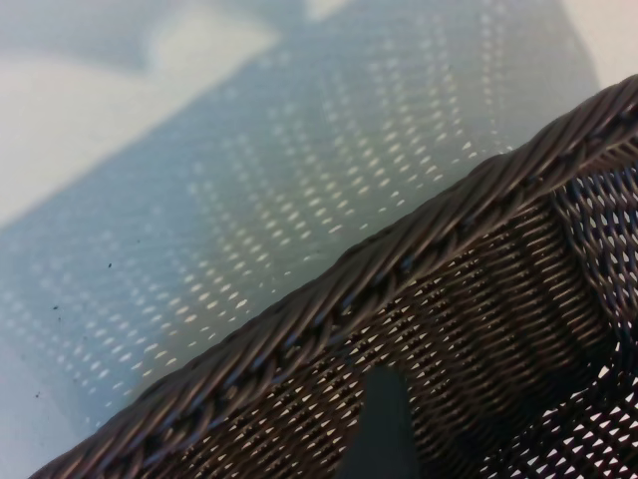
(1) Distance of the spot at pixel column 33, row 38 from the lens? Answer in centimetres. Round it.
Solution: I'd say 13 cm.
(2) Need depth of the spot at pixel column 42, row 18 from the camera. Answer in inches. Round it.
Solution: 5 in from the camera.
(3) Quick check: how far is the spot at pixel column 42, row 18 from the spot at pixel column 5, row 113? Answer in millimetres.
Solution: Roughly 26 mm.
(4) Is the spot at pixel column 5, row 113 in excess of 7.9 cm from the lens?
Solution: Yep.
